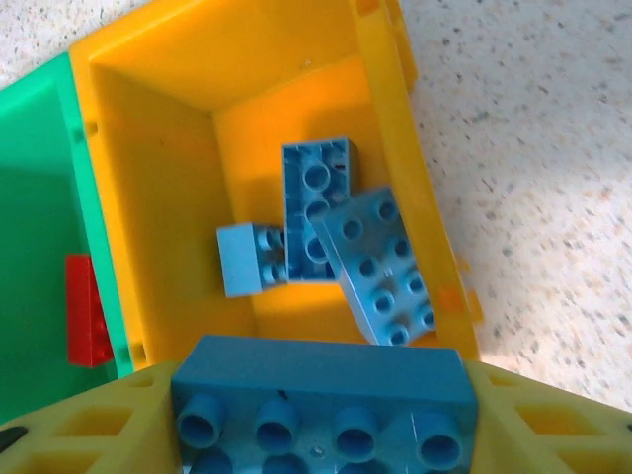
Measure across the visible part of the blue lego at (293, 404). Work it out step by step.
Actual span ≈ 5.7 cm
Edges: (173, 404), (477, 404)
Apparent span = 477 - 173 = 304 px
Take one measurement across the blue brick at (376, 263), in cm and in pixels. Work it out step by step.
Actual span ≈ 6.2 cm
Edges: (348, 202), (411, 340)
Apparent span = √((411 - 348)² + (340 - 202)²) = 152 px
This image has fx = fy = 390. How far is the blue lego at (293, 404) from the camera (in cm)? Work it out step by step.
Depth = focal length × actual span / apparent span = 390 × 5.7 / 304 = 7.3 cm
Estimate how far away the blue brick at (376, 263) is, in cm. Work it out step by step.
Depth = focal length × actual span / apparent span = 390 × 6.2 / 152 = 15.9 cm
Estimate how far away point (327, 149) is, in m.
0.174
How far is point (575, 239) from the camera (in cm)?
16.1
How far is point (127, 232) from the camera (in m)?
0.146
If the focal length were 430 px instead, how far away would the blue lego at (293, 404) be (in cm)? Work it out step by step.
Depth = focal length × actual span / apparent span = 430 × 5.7 / 304 = 8.1 cm
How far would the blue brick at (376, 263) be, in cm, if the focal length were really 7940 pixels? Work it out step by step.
Depth = focal length × actual span / apparent span = 7940 × 6.2 / 152 = 323.9 cm
